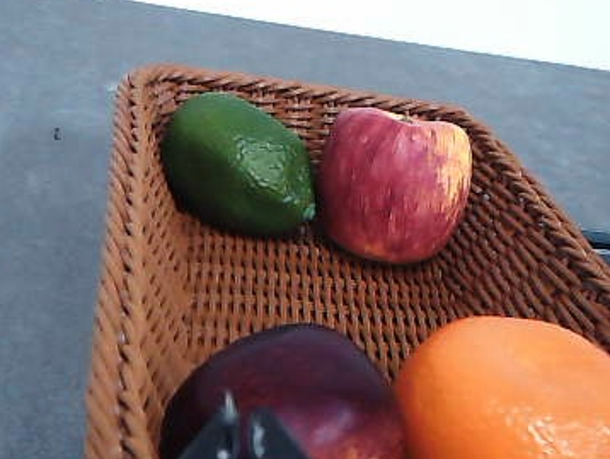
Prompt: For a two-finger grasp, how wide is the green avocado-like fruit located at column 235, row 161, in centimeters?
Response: That'd be about 8.1 cm.

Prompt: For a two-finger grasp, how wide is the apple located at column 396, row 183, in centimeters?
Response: That'd be about 6.8 cm.

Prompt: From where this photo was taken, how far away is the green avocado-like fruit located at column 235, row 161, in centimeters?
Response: Depth: 34.8 cm.

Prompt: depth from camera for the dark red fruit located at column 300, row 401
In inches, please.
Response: Estimated at 8.0 in.

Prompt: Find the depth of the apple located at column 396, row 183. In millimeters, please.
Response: The camera is 338 mm from the apple located at column 396, row 183.

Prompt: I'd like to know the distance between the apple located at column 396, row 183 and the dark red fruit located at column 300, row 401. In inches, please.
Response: Looks like 6.3 in.

